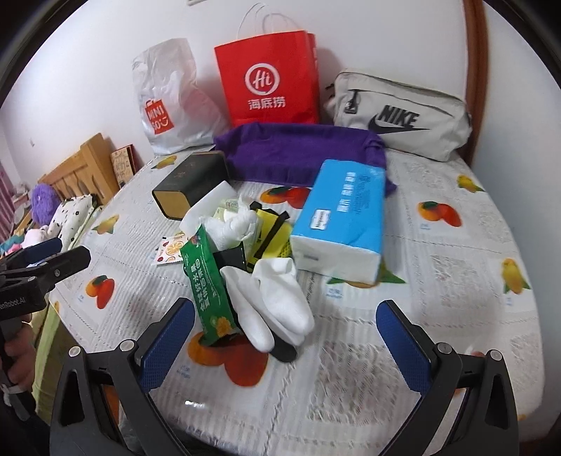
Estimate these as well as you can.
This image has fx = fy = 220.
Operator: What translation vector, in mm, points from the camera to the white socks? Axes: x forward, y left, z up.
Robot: (167, 6, -51)
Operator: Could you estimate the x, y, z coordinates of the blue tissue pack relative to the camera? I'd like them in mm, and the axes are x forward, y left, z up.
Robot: (205, -56, 20)
